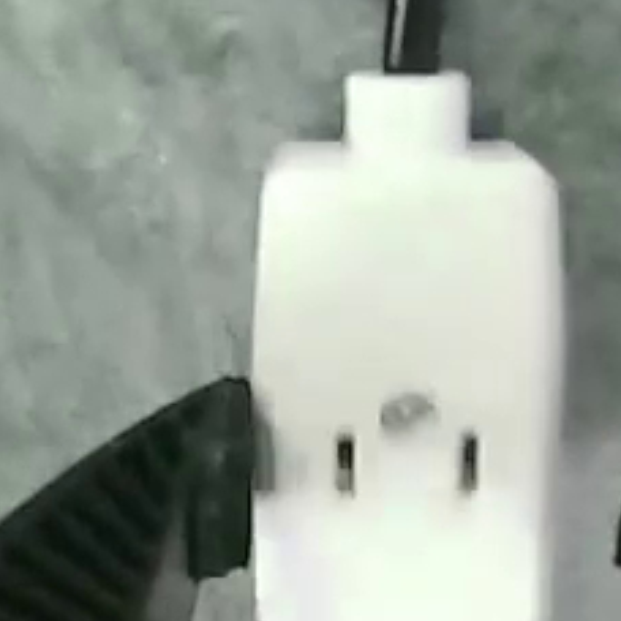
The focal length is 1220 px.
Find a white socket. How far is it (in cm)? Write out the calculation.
Location: (409, 314)
Opposite edges: (251, 362), (562, 362)
Span in pixels = 562 − 251 = 311 px
Real span ≈ 3.0 cm
Depth = focal length × real span / span in pixels = 1220 × 3.0 / 311 = 11.8 cm
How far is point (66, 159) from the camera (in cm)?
13.0
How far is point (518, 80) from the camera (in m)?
0.12
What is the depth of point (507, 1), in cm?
11.9
